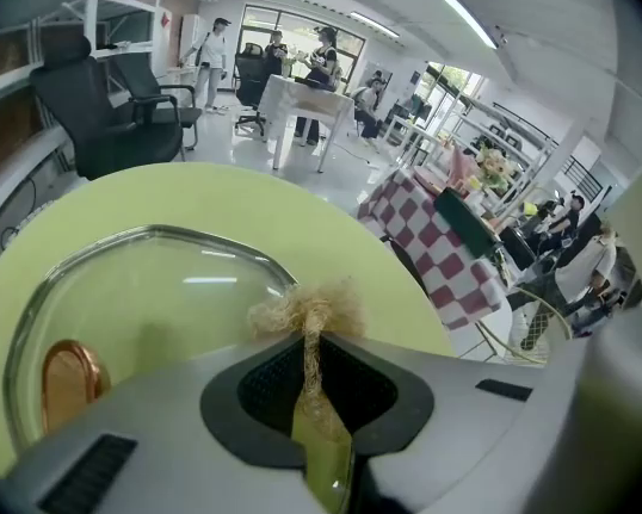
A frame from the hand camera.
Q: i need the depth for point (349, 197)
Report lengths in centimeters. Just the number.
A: 174.0
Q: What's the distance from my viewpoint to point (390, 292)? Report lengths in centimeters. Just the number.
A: 20.4
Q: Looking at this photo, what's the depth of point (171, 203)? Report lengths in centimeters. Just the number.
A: 16.8
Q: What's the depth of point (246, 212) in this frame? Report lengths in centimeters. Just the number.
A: 19.9
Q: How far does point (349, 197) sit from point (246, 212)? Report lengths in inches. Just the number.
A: 66.0
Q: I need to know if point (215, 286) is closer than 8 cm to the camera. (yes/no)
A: no
